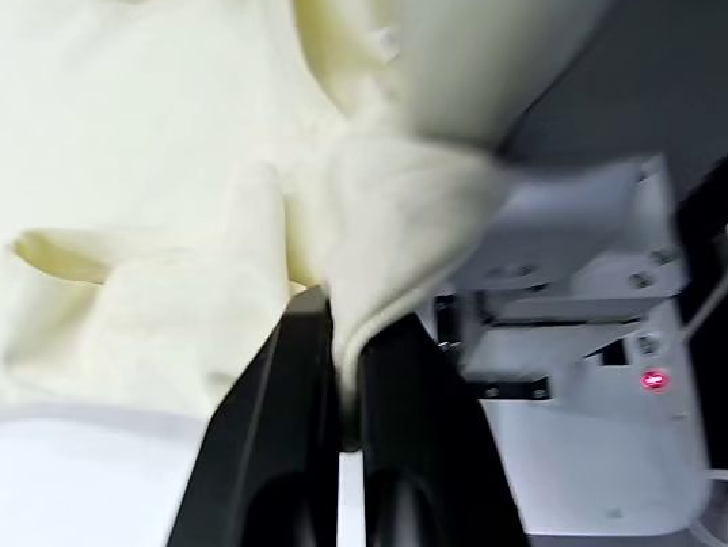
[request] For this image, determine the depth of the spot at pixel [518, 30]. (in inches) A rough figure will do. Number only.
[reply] 4
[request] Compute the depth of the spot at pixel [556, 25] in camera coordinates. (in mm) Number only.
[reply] 110
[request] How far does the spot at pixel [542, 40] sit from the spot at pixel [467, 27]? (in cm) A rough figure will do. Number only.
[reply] 2
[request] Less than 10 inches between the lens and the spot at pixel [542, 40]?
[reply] yep
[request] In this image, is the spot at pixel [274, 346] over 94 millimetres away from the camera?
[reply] nope
